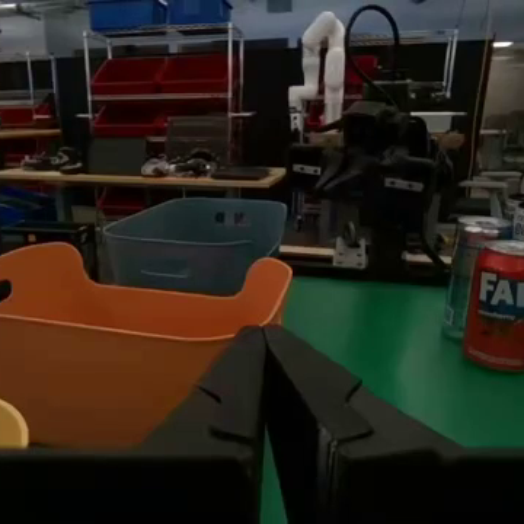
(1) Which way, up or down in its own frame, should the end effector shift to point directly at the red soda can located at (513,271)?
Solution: down
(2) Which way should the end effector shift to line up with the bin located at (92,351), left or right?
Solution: left
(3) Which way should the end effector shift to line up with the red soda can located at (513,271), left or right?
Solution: right
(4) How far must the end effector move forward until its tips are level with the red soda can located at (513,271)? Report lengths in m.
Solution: 0.316m
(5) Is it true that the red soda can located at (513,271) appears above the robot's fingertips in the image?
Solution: yes
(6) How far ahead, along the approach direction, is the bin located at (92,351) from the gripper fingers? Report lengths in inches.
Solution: 7.2in
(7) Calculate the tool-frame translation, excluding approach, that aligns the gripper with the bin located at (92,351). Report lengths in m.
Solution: 0.093m left, 0.107m down
